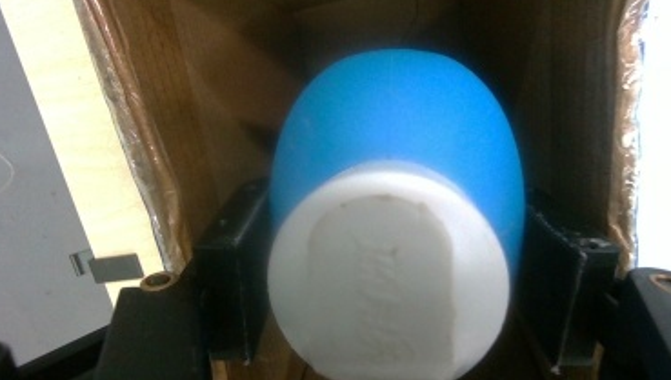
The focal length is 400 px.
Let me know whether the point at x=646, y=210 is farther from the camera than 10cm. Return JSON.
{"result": true}

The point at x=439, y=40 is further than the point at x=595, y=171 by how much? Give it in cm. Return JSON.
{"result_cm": 13.6}

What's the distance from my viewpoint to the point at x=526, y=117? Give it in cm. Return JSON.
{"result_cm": 11.4}

